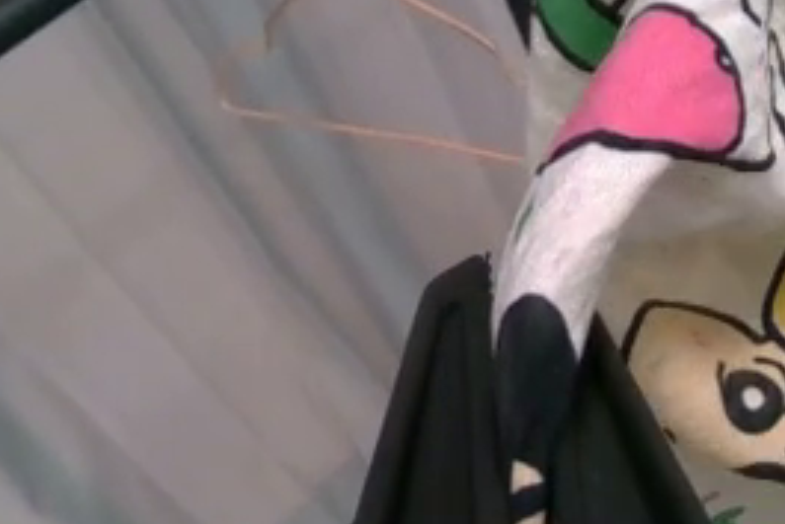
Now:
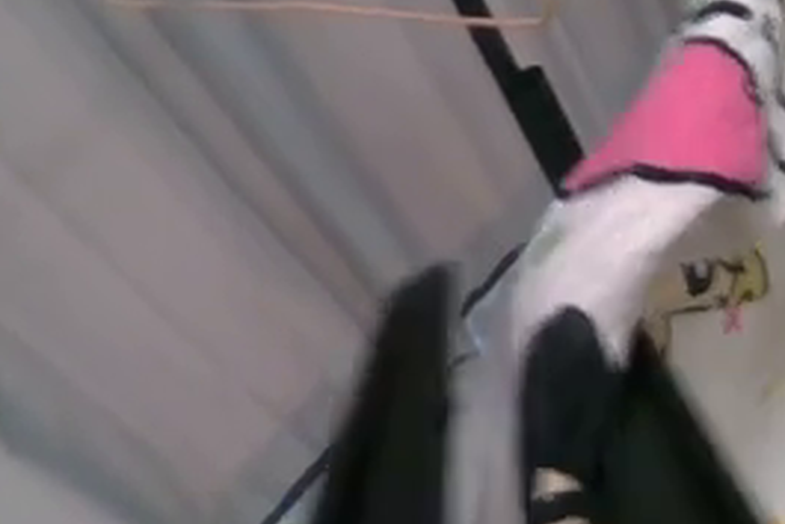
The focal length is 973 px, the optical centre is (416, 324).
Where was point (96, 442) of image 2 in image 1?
[129, 504]
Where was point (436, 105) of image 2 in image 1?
[486, 194]
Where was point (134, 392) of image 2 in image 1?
[170, 456]
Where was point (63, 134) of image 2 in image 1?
[132, 204]
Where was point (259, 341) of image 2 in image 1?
[294, 413]
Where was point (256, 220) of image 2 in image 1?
[305, 295]
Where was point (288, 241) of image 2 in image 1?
[333, 317]
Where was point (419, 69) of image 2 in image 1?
[473, 160]
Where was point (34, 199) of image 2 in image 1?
[97, 264]
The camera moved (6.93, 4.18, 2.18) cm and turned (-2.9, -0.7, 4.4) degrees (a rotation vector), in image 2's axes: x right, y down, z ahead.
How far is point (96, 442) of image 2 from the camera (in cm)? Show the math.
In image 1: (129, 504)
Lens distortion: small
Corrected for the turn = (129, 504) rotated by (2.9, 0.7, -4.4) degrees = (157, 474)
Shift in x = 157 - 96 = 61 px
Pixels from centre = 157 - 416 = -259 px
Depth = (focal length · move right - pixels from centre · move ahead) / shift = (973 · 6.93 - (-259) · 2.18) / 61 = (6742.89 - (-564.62)) / 61 = 7307.51 / 61 = 119.8 cm
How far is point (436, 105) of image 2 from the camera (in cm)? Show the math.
In image 1: (486, 194)
Lens distortion: small
Corrected for the turn = (486, 194) rotated by (2.9, 0.7, -4.4) degrees = (486, 138)
Shift in x = 486 - 436 = 50 px
Pixels from centre = 486 - 416 = 70 px
Depth = (focal length · move right - pixels from centre · move ahead) / shift = (973 · 6.93 - 70 · 2.18) / 50 = (6742.89 - 152.6) / 50 = 6590.29 / 50 = 131.8 cm
